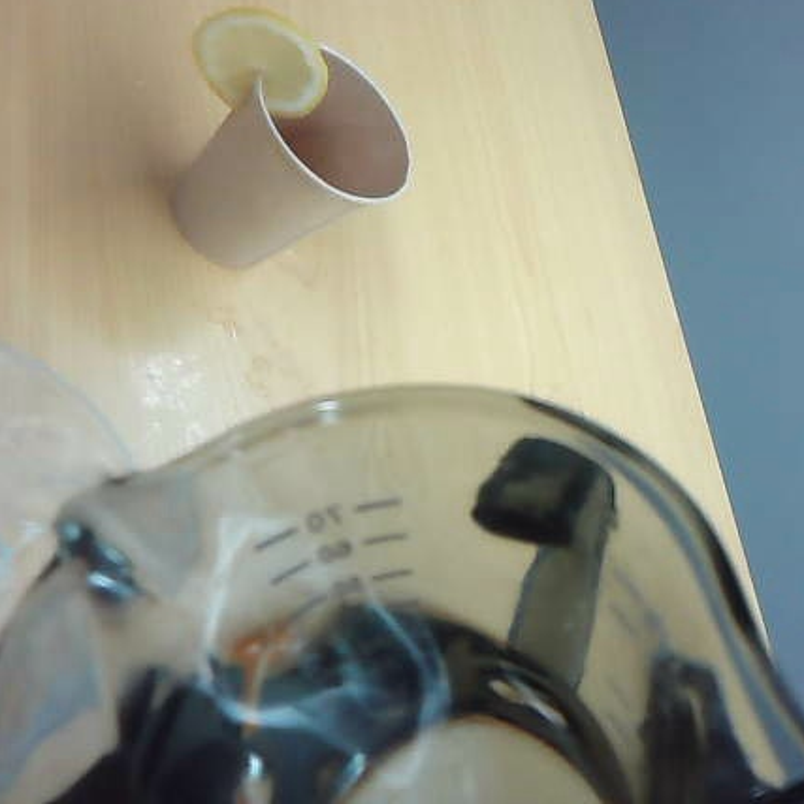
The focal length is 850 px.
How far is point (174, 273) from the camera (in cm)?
38.2
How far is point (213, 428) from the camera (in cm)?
36.9
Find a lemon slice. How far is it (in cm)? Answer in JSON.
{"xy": [241, 42], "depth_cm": 31.9}
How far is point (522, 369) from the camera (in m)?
0.543
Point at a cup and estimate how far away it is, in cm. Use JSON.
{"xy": [268, 181], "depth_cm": 34.5}
